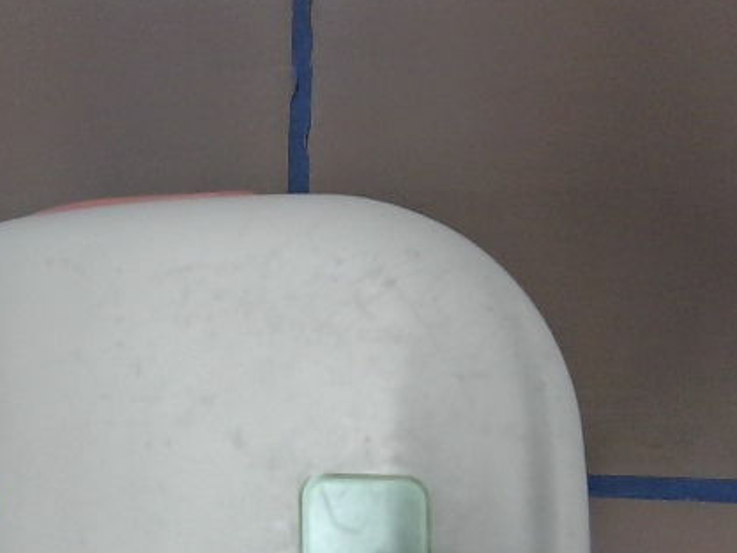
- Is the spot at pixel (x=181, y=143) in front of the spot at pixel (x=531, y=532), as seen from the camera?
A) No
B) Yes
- A
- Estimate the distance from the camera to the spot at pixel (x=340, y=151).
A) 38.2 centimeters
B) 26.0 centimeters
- A
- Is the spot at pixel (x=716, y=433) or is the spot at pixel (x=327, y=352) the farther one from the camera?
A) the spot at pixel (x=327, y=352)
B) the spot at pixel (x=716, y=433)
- B
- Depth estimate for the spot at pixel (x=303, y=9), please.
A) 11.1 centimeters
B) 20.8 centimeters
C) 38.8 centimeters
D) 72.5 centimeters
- C
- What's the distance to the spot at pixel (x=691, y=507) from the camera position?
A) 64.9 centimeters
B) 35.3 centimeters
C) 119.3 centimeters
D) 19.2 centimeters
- B
